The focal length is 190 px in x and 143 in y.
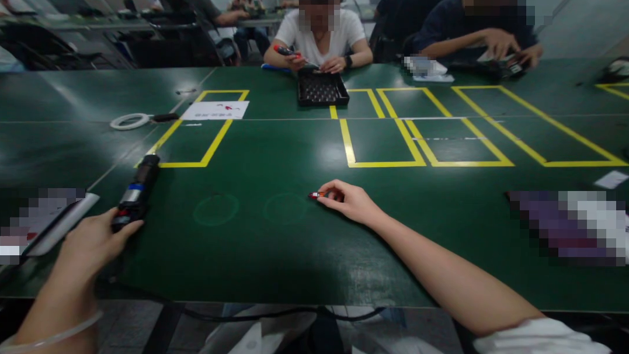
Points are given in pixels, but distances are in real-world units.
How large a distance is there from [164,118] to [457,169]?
0.928m

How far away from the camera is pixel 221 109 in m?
0.680

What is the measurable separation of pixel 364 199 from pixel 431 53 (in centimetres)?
111.6

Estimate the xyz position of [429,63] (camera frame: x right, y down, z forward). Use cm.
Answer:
(53.4, -69.6, 88.1)

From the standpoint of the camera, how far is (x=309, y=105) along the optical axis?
0.693 meters

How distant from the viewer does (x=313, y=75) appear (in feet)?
2.948

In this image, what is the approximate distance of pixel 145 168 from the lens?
1.410 feet

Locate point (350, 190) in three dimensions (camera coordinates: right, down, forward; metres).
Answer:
(0.063, 0.032, 0.323)

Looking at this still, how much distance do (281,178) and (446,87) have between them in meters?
0.892

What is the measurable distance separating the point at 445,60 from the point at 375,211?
1.142 m

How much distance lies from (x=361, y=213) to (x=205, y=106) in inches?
30.49

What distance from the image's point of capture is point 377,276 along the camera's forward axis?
283 mm

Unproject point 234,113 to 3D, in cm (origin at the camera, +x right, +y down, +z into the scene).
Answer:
(-28.6, -30.2, 66.2)

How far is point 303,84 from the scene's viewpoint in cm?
80.2

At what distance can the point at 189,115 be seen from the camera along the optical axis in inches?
25.83

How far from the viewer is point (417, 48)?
2.966 ft

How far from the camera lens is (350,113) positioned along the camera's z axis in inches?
25.78
